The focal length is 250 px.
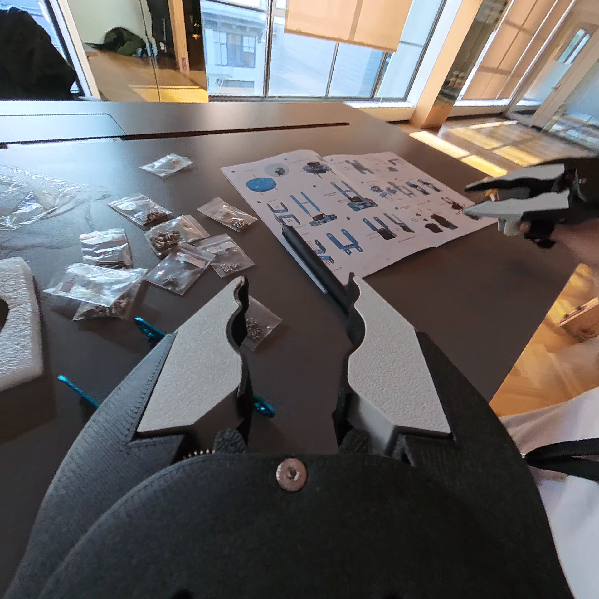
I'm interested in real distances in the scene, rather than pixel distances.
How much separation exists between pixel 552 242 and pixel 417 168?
0.302m

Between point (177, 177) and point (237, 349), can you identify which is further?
point (177, 177)

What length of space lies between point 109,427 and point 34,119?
1.915 ft

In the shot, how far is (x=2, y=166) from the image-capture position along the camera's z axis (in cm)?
29.9

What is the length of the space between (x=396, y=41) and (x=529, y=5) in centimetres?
293.8

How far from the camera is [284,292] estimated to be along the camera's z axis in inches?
10.19

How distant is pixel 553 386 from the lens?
159.6cm

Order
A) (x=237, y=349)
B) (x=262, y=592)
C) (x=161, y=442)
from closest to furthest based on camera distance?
1. (x=262, y=592)
2. (x=161, y=442)
3. (x=237, y=349)

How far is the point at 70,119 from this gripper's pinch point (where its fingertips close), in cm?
53.3

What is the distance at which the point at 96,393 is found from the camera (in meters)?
0.172

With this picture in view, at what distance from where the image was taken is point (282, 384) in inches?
7.80

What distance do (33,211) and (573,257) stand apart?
74.7cm

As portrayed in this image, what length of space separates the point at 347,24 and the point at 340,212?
4.716 meters

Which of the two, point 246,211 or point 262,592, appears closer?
point 262,592

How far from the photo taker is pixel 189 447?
0.062 metres

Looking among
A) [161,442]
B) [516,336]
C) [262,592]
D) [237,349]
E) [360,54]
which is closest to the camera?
[262,592]

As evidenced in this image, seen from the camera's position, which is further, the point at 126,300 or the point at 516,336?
the point at 516,336

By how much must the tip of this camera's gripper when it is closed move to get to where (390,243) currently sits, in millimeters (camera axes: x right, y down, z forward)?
(123, -60, 183)

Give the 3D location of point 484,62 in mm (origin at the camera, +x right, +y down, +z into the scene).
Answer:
(3673, -4693, 4977)

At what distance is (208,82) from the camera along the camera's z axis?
3.098 m

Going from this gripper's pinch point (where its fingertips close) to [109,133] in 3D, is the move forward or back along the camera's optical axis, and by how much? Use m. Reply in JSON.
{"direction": "forward", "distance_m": 0.254}

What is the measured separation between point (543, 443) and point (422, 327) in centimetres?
13.7

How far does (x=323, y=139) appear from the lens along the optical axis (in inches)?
22.19

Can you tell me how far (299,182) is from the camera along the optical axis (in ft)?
1.302

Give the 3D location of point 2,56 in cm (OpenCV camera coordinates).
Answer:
(-183.2, -149.9, 154.9)

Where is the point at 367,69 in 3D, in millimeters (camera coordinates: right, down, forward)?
(1177, -3956, 4321)

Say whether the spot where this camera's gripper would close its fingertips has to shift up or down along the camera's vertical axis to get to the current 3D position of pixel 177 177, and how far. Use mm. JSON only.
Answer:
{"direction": "up", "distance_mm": 159}
